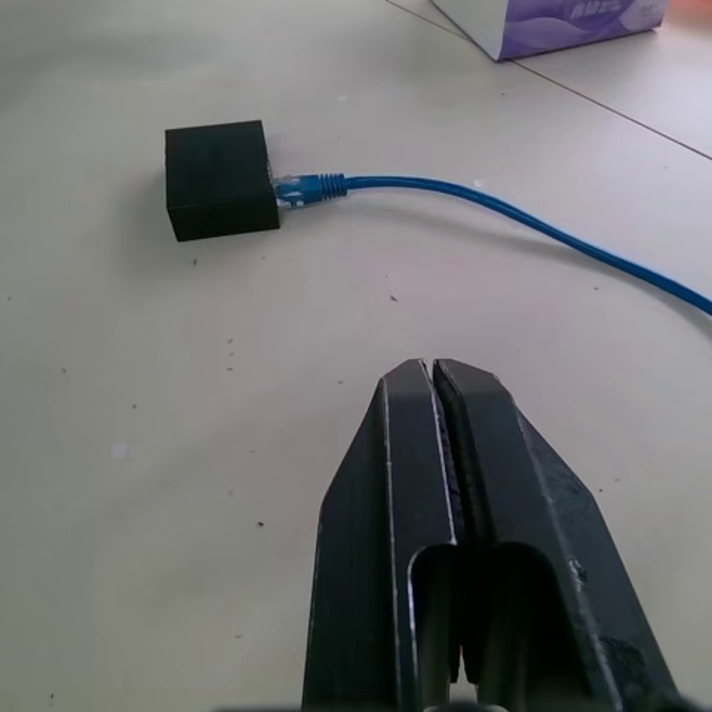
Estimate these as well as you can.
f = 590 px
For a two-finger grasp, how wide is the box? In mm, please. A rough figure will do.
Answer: 41 mm
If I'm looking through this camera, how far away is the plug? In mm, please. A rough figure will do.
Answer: 242 mm
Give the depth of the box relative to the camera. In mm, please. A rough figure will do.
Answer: 233 mm
